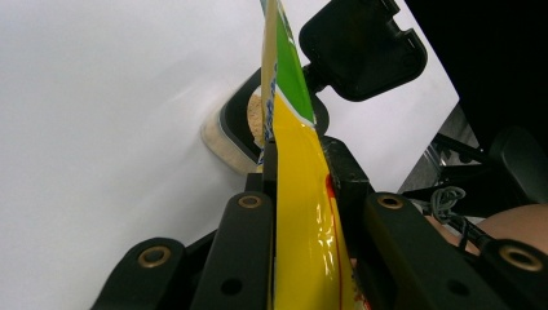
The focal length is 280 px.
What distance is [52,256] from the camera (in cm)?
20.9

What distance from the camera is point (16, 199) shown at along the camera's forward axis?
0.202 metres

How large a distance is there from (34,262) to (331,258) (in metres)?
0.237

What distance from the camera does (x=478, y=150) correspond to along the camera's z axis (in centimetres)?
129.3

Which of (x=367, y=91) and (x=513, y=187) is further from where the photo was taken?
(x=513, y=187)

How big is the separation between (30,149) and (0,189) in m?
0.033

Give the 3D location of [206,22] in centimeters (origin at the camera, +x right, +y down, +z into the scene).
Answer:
(-6.7, -13.1, 27.6)

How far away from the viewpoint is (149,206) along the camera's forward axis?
241 mm

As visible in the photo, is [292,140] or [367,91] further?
[367,91]

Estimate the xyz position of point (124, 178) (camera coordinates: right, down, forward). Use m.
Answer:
(-0.125, 0.020, 0.234)

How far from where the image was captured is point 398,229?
0.210 feet

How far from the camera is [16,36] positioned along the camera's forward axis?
8.21 inches

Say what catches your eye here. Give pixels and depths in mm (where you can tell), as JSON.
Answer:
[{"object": "glossy yellow-green snack pouch", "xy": [300, 213], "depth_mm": 78}, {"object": "round clear-walled container", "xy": [225, 138]}]

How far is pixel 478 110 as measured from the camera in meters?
1.194

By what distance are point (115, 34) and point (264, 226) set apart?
24.9 centimetres

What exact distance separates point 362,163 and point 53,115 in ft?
1.042

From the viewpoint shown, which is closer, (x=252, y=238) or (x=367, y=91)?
(x=252, y=238)

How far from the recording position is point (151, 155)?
24.5 cm
